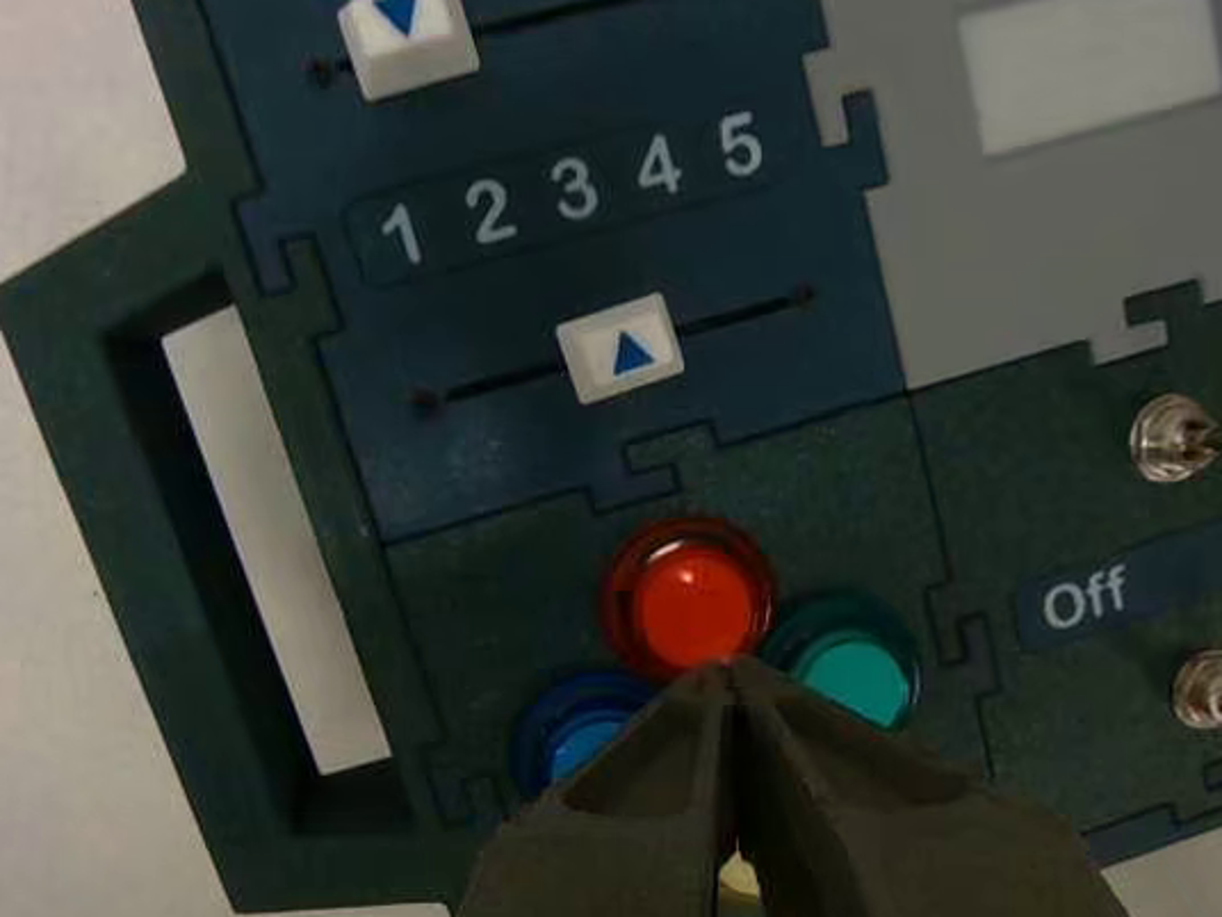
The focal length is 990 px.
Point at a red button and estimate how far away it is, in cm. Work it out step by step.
Location: (691, 598)
Edges: (599, 621), (769, 566)
Size in the image = √((769 - 599)² + (621 - 566)²) = 179 px
Actual size ≈ 3.2 cm
Distance from the camera = focal length · actual size / size in the image = 990 · 3.2 / 179 = 17.7 cm
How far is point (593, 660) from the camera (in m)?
0.18
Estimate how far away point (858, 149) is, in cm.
17.4
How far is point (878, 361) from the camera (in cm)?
18.0
